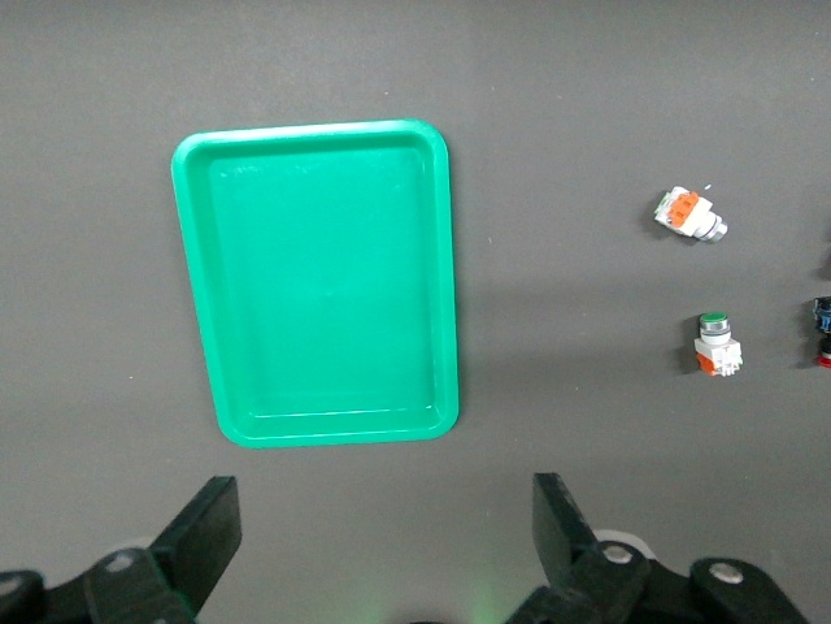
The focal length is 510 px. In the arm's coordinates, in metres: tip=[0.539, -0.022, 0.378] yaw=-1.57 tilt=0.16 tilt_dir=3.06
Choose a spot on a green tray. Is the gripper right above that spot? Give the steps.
Green tray: pixel (312, 129)
Spot straight below the gripper: (413, 288)
Error right in the picture ≈ -0.092 m
Error up in the picture ≈ 0.159 m
Picture right, in the arm's axes = (cos(yaw), sin(yaw)) = (cos(-1.57), sin(-1.57)) = (0.001, -1.000)
Picture up, in the arm's axes = (-sin(yaw), cos(yaw)) = (1.000, 0.001)
Move = error right × picture right + error up × picture up = -0.092 × (0.001, -1.000) + 0.159 × (1.000, 0.001) = (0.159, 0.092) m
Target = tip + move = (0.539, -0.022) + (0.159, 0.092) = (0.698, 0.070) m
Distance to move = √(0.159² + 0.092²) = 0.184 m
Lined up (within 0.02 m)? 0.184 ≥ 0.02, so no
